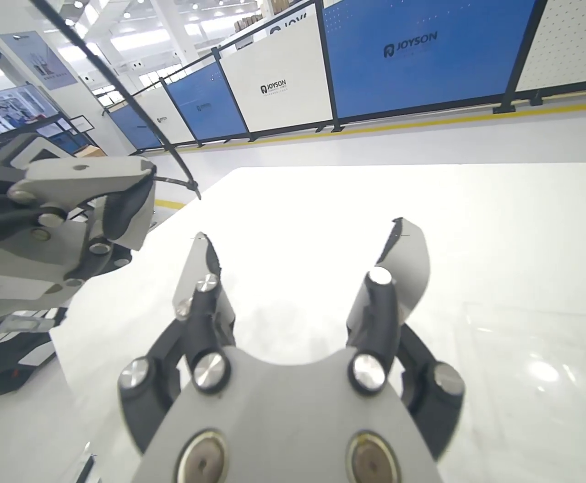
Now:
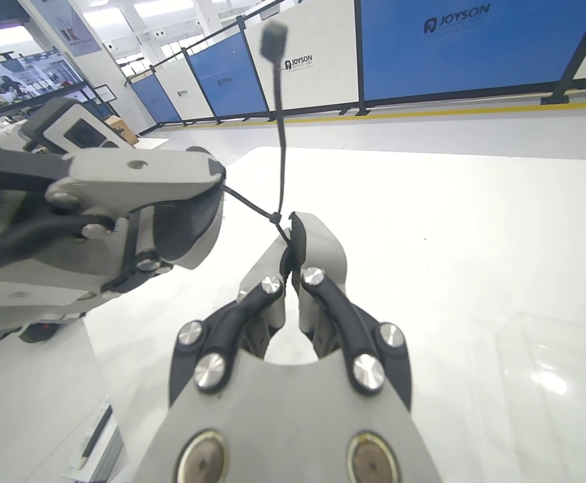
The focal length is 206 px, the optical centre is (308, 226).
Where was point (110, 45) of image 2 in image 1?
[86, 78]
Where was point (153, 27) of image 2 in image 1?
[130, 59]
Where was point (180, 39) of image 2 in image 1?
[158, 69]
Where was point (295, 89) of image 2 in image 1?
[272, 111]
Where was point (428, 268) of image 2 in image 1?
hidden
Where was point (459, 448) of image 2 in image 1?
hidden
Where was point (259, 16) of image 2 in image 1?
[234, 46]
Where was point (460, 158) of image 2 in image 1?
[415, 166]
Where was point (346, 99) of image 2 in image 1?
[321, 118]
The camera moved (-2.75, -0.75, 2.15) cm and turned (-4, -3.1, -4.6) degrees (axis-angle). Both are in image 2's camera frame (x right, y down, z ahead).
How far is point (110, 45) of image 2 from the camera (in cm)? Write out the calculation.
Same point in image 1: (86, 78)
Lens distortion: small
With the camera's turn undone = (86, 78) rotated by (4, 3.1, 4.6) degrees = (110, 47)
Shift in y = 47 - 45 = 2 px, too small to triangulate
Depth by eye ≈ 334.0 cm
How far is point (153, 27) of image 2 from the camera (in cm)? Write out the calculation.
Same point in image 1: (130, 59)
Lens distortion: small
With the camera's turn undone = (130, 59) rotated by (4, 3.1, 4.6) degrees = (153, 28)
Shift in y = 28 - 27 = 1 px, too small to triangulate
Depth by eye ≈ 361.0 cm
